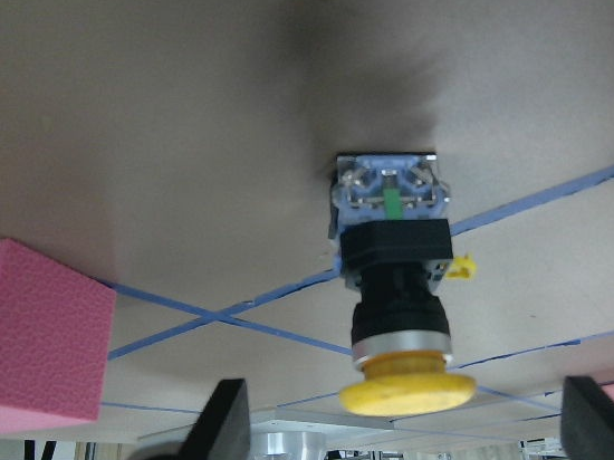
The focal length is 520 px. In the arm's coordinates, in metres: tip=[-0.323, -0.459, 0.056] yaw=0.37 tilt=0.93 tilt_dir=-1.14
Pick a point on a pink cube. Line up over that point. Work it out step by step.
Pink cube: pixel (56, 312)
Spot straight below the gripper: (384, 194)
Error right in the picture ≈ -0.131 m
Error up in the picture ≈ -0.032 m
Picture right, in the arm's axes = (cos(yaw), sin(yaw)) = (cos(0.37), sin(0.37)) = (0.932, 0.362)
Picture up, in the arm's axes = (-sin(yaw), cos(yaw)) = (-0.362, 0.932)
Move = error right × picture right + error up × picture up = -0.131 × (0.932, 0.362) + (-0.032) × (-0.362, 0.932) = (-0.111, -0.077) m
New position = tip + move = (-0.323, -0.459) + (-0.111, -0.077) = (-0.434, -0.536) m
Distance to move = √((-0.111)² + (-0.077)²) = 0.135 m
Lined up already (within 0.02 m)? 0.135 ≥ 0.02, so no
